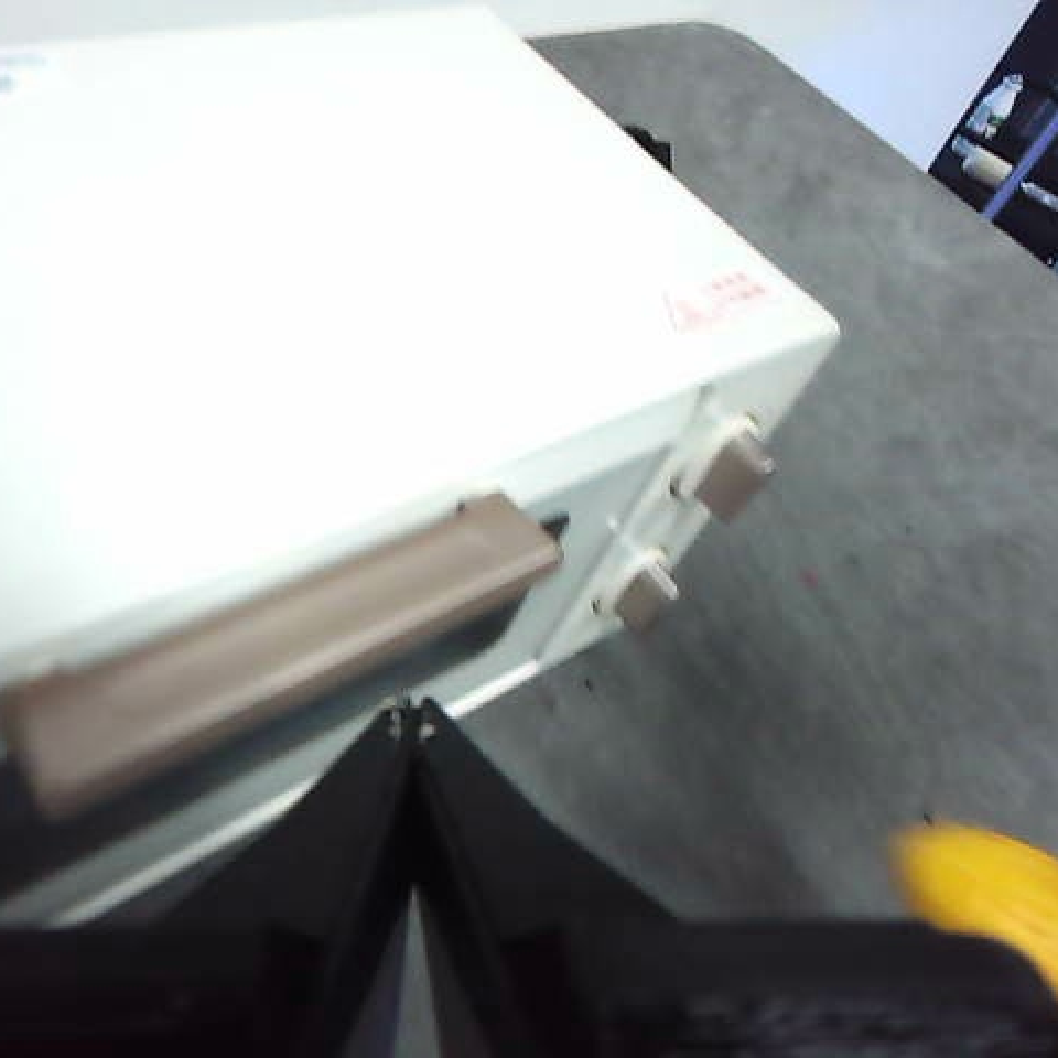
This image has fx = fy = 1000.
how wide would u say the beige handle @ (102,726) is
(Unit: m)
Roughly 0.025 m.
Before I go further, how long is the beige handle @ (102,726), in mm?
Roughly 132 mm.
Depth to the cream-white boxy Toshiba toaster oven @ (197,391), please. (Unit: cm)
Roughly 24.5 cm.
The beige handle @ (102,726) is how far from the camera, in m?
Roughly 0.200 m.
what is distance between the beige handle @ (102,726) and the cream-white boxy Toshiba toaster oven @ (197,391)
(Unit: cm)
Roughly 8.6 cm.
